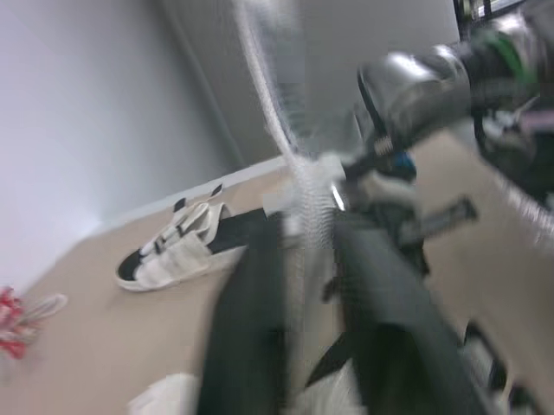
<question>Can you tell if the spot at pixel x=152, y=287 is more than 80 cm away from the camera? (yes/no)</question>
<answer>no</answer>
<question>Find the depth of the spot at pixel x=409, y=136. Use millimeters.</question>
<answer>245 mm or so.</answer>
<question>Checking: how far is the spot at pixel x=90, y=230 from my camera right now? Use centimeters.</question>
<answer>Approximately 76.1 cm.</answer>
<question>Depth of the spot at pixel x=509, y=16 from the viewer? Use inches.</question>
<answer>10.3 in, roughly.</answer>
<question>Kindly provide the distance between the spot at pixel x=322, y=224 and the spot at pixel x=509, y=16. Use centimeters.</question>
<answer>Approximately 28.7 cm.</answer>
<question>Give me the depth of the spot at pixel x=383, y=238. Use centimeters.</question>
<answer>Around 8.1 cm.</answer>
